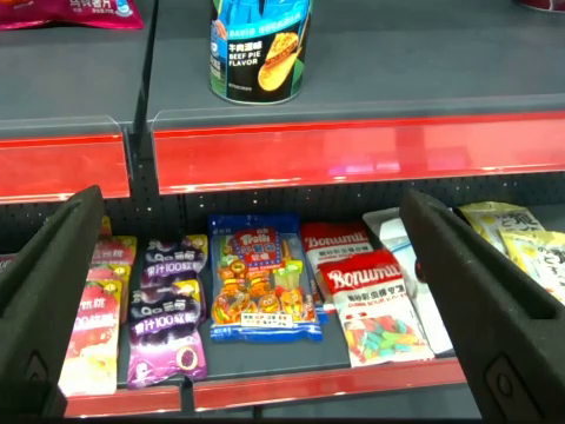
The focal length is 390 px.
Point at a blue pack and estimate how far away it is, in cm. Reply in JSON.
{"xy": [264, 306], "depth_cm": 57.7}
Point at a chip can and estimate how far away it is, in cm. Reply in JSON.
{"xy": [258, 27], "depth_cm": 22.0}
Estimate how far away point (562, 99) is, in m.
0.249
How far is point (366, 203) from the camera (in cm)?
73.3
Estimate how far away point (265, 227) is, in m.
0.675
